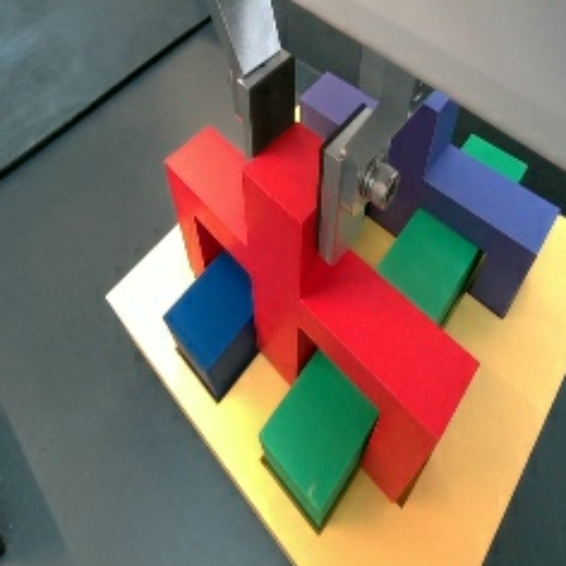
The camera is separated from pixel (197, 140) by 19.4 cm.
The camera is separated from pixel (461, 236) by 20.7 cm.
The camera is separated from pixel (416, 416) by 12.6 cm.
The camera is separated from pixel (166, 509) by 23.4 cm.
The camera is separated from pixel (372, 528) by 17.2 cm.
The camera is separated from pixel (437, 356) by 13.6 cm.
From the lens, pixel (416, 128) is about 19.4 cm away.
